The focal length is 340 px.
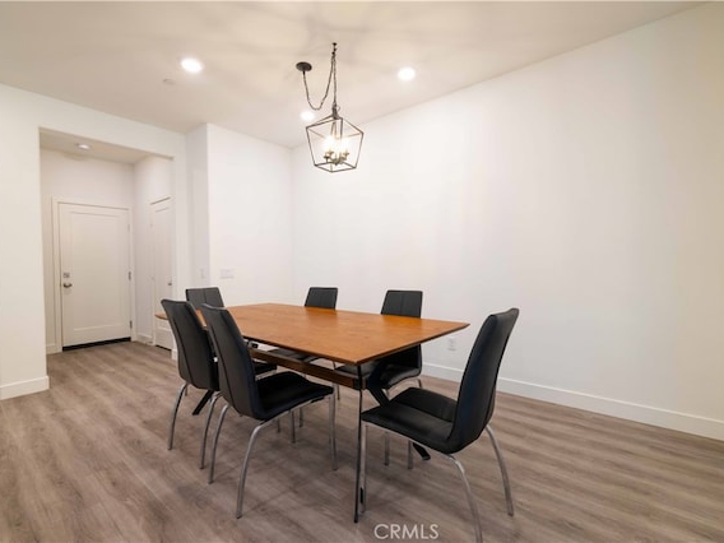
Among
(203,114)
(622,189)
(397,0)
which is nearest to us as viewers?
(397,0)

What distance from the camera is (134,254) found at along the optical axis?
532cm

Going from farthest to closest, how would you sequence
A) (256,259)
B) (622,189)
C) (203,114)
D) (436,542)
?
(256,259)
(203,114)
(622,189)
(436,542)

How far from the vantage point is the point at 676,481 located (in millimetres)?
1821

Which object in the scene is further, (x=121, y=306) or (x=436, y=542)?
(x=121, y=306)

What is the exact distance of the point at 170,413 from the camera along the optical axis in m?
2.68

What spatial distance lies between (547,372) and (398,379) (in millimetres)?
1539

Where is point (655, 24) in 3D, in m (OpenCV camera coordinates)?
(2.06, -1.73, 2.38)

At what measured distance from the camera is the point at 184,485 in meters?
1.81

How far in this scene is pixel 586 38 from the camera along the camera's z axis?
2.57 meters

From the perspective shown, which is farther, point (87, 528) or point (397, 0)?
point (397, 0)

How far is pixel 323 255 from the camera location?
451 cm

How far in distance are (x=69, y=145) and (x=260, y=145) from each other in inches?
97.7

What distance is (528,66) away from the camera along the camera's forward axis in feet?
9.56

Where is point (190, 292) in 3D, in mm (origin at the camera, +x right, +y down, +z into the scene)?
(-1510, 184, 2953)

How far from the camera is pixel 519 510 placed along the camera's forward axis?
1.62 meters

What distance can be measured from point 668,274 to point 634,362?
2.23 ft

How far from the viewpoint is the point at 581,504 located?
65.3 inches

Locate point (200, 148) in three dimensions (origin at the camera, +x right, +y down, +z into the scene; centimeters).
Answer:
(-196, -149, 407)

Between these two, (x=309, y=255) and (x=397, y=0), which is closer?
(x=397, y=0)

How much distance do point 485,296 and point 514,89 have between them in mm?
1857

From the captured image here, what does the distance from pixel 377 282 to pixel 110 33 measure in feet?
10.2

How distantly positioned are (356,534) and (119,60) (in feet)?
12.2
